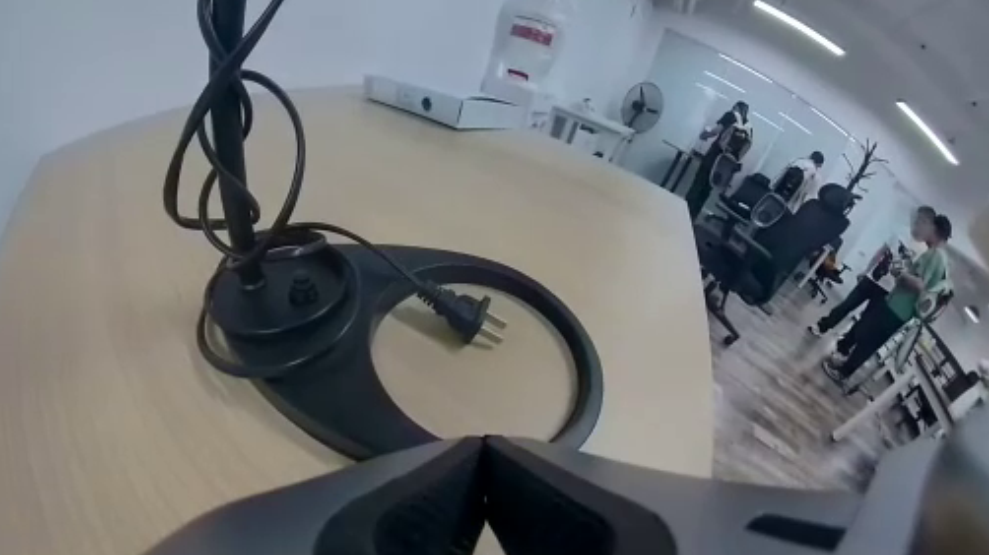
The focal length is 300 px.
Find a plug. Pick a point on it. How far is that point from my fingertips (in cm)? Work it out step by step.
Where the fingertips would meet: at (495, 419), depth ≈ 11.0 cm
Plug: at (467, 313), depth ≈ 16.5 cm
Ahead = object depth − fingertip depth = 16.5 − 11.0 = 5.5 cm
Right of the fingertips ≈ -1.2 cm
Down from the fingertips ≈ -3.6 cm
Straight-line distance = √(ahead² + right² + down²) = √(5.5² + (-1.2)² + (-3.6)²) = 6.7 cm
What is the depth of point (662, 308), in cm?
24.6
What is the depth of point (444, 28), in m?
0.947
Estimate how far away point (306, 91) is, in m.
0.650
